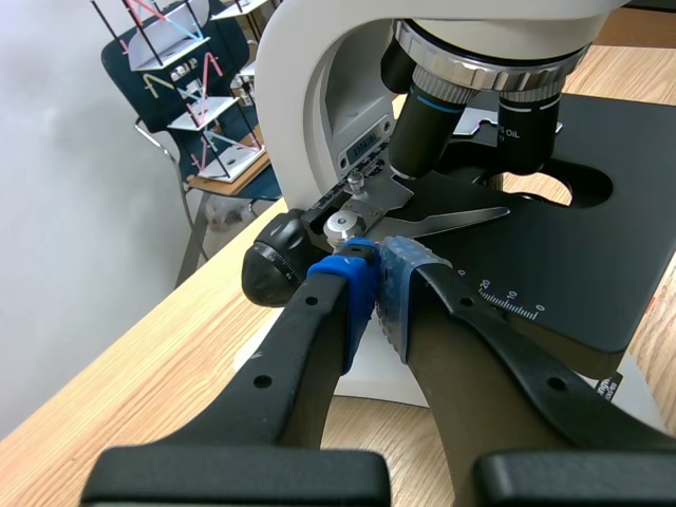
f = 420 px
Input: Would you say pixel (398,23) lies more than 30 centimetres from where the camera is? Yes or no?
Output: no
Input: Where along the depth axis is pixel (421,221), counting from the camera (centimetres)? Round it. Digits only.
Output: 17
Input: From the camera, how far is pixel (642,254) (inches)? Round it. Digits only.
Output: 5
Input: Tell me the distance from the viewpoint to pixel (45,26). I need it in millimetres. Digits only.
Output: 1003
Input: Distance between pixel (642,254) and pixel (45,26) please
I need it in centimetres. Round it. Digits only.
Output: 132
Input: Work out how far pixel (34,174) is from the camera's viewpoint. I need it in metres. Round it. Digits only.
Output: 1.02
